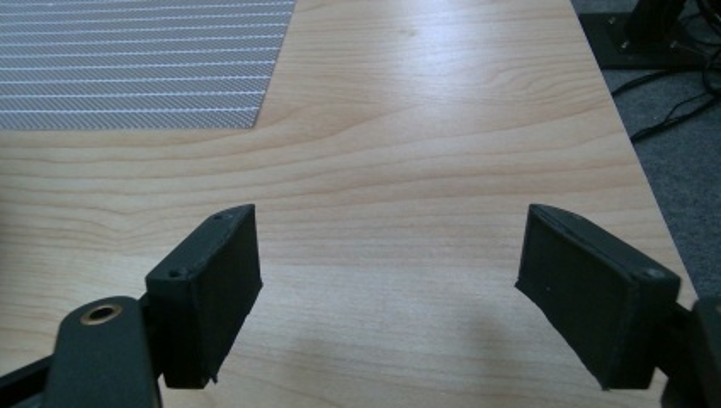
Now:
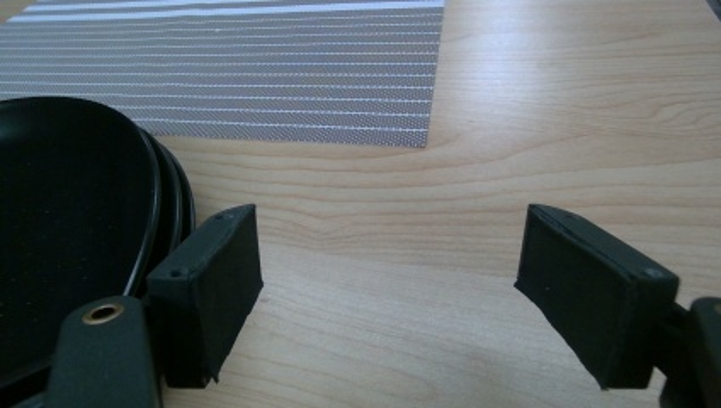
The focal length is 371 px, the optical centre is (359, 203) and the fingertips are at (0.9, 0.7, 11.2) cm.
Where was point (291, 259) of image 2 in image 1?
[82, 264]
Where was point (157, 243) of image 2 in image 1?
out of view
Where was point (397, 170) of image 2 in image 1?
[219, 155]
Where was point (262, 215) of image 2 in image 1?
[60, 216]
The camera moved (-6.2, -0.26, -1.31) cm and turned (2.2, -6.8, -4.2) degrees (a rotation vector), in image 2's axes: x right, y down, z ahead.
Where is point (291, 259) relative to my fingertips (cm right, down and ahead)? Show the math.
In image 1: (82, 264)
Lens distortion: small
With the camera's turn undone = (82, 264) rotated by (-2.2, 6.8, 4.2) degrees = (140, 256)
Shift in x = 140 - 291 = -151 px
Pixels from centre = 140 - 359 = -219 px
Depth = (focal length * move right - pixels from centre * move ahead) / shift = (371 * (-6.2) - (-219) * (-1.31)) / (-151) = (-2300.2 - 286.89) / (-151) = -2587.09 / (-151) = 17.1 cm
Right of the camera = (x - centre x) * depth / focal length = (291 - 359) * 17.1 / 371 = -3.1 cm
Down from the camera = (y - centre y) * depth / focal length = (259 - 203) * 17.1 / 371 = 2.6 cm
From the fingertips = (right, down, depth) - fingertips = (-3.1, 2.6, 17.1) - (0.9, 0.7, 11.2) = (-4.0, 1.9, 5.9) cm
Between the fingers? no
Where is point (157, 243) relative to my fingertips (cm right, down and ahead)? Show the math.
In image 1: out of view, so can't triangulate
Depth: about 13.4 cm
Right of the camera = (x - centre x) * depth / focal length = (157 - 359) * 13.4 / 371 = -7.3 cm
Down from the camera = (y - centre y) * depth / focal length = (243 - 203) * 13.4 / 371 = 1.4 cm
From the fingertips = (right, down, depth) - fingertips = (-7.3, 1.4, 13.4) - (0.9, 0.7, 11.2) = (-8.2, 0.7, 2.2) cm
Between the fingers? no
